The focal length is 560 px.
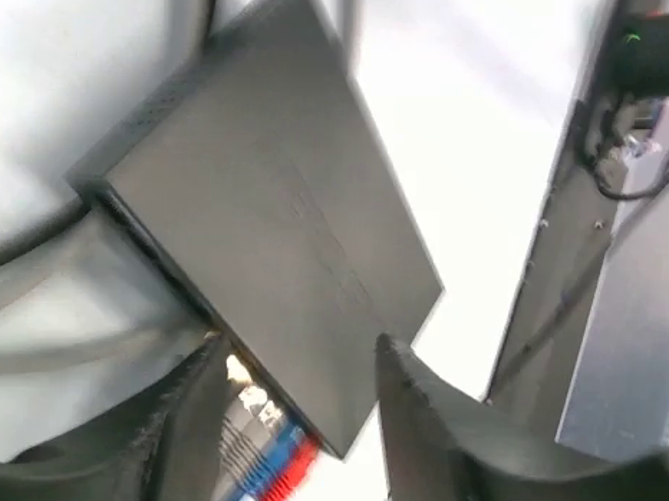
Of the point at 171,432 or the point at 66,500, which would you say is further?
the point at 171,432

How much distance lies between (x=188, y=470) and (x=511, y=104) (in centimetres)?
32.3

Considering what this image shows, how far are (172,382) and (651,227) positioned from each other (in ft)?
1.919

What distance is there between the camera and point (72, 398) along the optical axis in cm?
17.6

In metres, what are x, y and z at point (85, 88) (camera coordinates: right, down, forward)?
(-0.078, -0.051, 0.174)

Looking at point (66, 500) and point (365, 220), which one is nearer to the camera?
point (66, 500)

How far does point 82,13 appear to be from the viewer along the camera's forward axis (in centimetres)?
17.1

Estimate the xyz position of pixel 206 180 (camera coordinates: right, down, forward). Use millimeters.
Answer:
(-38, -21, 166)

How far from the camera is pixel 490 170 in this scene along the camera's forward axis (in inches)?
13.80

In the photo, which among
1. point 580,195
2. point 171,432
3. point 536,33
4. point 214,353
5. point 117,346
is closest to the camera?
point 171,432

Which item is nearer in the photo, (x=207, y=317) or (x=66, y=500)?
(x=66, y=500)

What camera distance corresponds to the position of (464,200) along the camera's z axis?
33.3 cm

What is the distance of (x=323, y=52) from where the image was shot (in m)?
0.197

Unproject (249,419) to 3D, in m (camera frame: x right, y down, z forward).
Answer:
(-0.031, 0.062, 0.200)

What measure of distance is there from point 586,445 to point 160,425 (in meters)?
0.517

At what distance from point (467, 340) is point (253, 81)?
23.3 cm

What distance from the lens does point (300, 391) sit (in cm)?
20.9

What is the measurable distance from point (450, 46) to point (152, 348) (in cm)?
22.2

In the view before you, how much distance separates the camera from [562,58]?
0.406 m

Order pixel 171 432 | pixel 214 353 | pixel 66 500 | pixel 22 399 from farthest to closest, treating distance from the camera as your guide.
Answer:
pixel 22 399 → pixel 214 353 → pixel 171 432 → pixel 66 500

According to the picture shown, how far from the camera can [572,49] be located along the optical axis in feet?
1.363

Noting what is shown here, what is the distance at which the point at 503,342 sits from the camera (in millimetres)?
384
